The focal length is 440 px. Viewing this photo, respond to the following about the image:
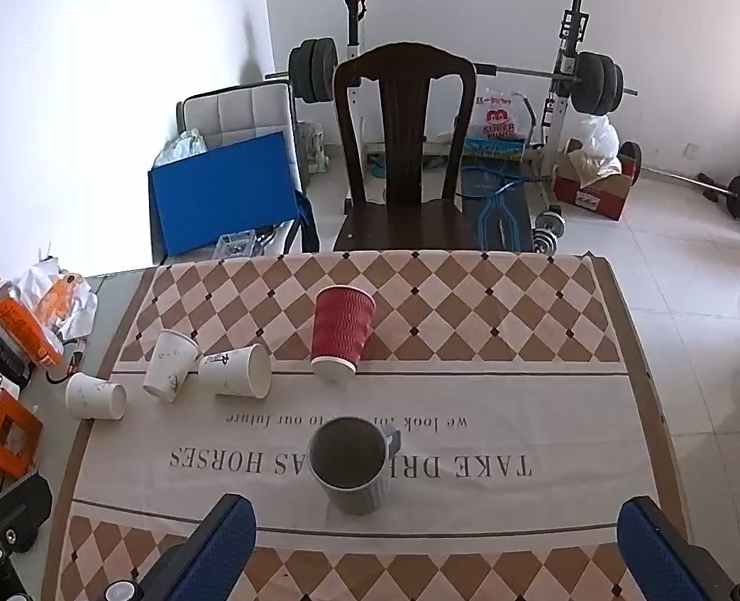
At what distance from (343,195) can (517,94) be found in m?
1.085

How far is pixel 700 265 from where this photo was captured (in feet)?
5.820

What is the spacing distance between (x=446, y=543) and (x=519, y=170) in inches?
75.57

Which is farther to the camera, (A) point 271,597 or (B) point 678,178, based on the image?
(B) point 678,178

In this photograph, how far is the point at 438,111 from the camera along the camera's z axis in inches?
87.15

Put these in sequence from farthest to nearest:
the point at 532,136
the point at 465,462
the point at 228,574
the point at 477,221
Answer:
the point at 532,136 → the point at 477,221 → the point at 465,462 → the point at 228,574

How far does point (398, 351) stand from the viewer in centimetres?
63.1

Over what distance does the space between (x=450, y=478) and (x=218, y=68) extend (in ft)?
5.867

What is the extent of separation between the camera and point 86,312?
2.517 ft

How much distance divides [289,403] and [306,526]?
17.5 centimetres

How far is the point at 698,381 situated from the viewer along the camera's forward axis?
131.8cm

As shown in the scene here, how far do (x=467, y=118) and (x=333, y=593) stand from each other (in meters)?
1.287

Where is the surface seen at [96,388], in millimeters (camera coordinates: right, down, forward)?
(-424, 111, 566)

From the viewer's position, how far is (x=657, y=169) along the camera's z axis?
231.5 cm

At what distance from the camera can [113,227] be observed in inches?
41.84

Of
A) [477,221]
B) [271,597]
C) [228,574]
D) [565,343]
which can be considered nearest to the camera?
[228,574]

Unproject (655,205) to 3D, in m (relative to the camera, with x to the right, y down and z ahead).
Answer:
(1.623, -0.626, 2.127)

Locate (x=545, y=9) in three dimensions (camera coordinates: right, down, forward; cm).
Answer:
(81.0, -156.2, 177.0)

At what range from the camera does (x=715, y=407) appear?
123.4cm

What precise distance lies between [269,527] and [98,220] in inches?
36.71

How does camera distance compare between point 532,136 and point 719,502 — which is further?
point 532,136

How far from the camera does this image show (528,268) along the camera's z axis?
2.405 feet

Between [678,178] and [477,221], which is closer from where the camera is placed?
[477,221]
